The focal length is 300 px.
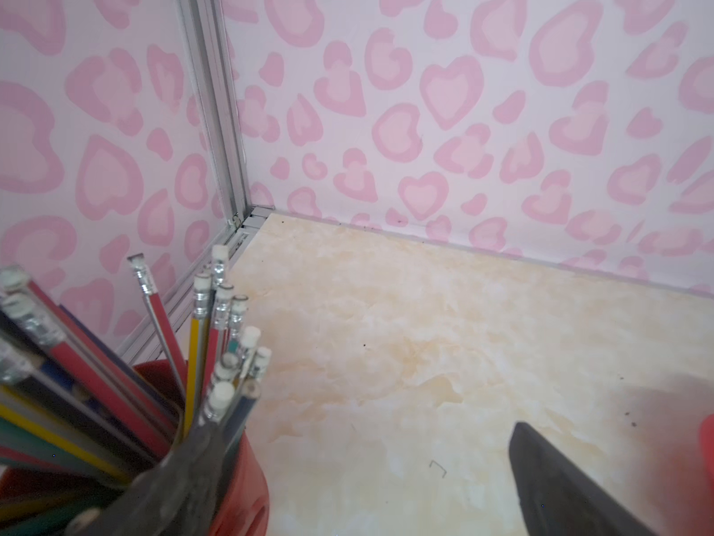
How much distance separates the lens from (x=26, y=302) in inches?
4.02

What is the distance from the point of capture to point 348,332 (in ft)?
1.080

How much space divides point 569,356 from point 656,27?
1.076 feet

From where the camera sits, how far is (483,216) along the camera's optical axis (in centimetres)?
45.0

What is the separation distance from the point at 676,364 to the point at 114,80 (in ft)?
2.139

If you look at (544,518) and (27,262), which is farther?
(27,262)

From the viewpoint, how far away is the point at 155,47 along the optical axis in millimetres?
322

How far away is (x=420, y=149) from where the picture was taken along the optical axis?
1.345 feet

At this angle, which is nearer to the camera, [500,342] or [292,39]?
[500,342]

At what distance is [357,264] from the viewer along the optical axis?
0.409 m

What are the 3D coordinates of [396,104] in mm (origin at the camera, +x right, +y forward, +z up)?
(52, 383, 196)

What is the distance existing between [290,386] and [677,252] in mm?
562

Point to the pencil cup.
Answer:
(243, 487)

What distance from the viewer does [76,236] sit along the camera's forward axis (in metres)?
0.278

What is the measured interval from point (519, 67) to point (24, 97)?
0.454 metres

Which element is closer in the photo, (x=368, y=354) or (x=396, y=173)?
(x=368, y=354)

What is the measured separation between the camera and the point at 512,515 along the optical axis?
22.3cm

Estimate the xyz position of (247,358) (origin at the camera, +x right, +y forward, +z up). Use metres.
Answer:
(-0.041, 0.115, -0.032)
